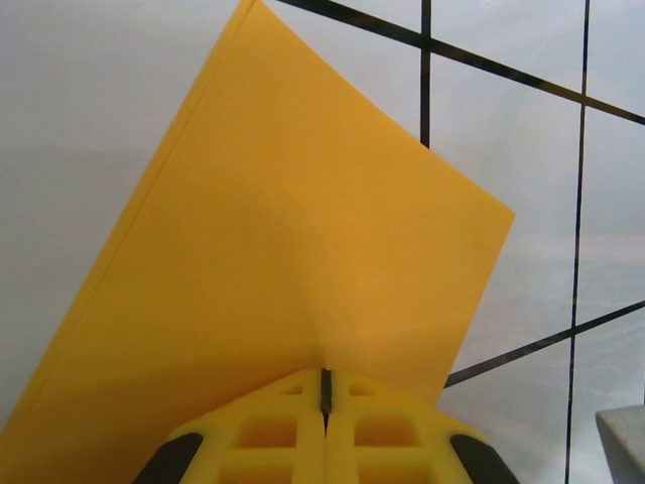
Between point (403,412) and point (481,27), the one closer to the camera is point (403,412).
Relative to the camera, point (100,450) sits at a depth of 7.0 centimeters.
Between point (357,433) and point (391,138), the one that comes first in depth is point (357,433).
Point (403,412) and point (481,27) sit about 11.8 centimeters from each other.
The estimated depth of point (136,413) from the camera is 7.3 centimeters.
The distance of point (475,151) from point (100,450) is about 12.4 centimeters.
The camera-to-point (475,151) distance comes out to 12.6 centimeters.
